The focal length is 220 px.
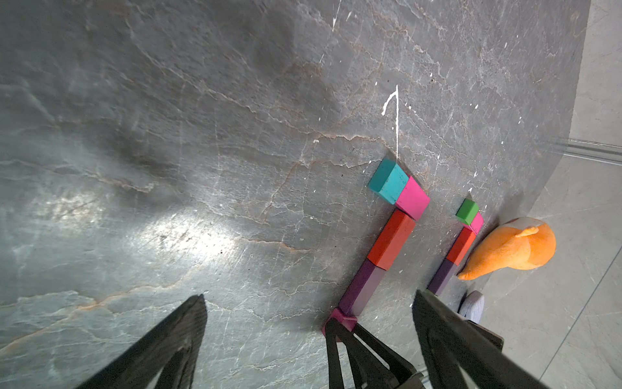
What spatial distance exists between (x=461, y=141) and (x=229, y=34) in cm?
27.8

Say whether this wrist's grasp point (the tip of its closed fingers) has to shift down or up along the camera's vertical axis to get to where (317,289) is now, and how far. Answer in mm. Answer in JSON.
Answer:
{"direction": "down", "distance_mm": 42}

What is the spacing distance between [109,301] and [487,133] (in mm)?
419

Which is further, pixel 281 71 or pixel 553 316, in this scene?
pixel 553 316

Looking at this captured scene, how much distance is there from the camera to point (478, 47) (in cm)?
22.0

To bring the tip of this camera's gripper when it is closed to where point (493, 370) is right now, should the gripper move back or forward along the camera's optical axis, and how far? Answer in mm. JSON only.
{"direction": "back", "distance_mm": 38}

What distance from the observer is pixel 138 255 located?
11.7cm

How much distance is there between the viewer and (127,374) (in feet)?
0.188

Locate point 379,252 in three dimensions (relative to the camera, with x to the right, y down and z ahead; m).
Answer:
(0.073, 0.065, 0.230)

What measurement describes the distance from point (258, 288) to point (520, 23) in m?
0.387

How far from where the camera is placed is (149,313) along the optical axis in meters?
0.131

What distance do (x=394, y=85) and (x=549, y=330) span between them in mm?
827

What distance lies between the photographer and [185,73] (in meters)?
0.102

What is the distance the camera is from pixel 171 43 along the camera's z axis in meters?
0.096

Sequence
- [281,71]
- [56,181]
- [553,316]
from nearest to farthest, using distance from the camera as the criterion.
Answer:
[56,181] → [281,71] → [553,316]

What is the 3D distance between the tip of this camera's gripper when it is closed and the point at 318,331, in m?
0.173

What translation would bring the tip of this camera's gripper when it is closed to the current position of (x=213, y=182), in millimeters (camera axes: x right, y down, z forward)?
(-56, -52, 30)

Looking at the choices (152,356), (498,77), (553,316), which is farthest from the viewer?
(553,316)

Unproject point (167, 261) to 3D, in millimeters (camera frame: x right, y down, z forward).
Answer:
(-83, 41, 126)

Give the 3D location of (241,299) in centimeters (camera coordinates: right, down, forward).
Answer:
(-5.2, 8.0, 16.5)

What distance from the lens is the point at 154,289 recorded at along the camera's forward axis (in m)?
0.128

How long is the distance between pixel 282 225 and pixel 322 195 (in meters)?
0.038

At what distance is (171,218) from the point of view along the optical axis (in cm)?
12.0

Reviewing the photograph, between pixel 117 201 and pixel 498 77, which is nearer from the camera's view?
pixel 117 201

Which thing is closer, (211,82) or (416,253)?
(211,82)

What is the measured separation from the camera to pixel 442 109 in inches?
8.78

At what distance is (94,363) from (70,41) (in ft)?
0.507
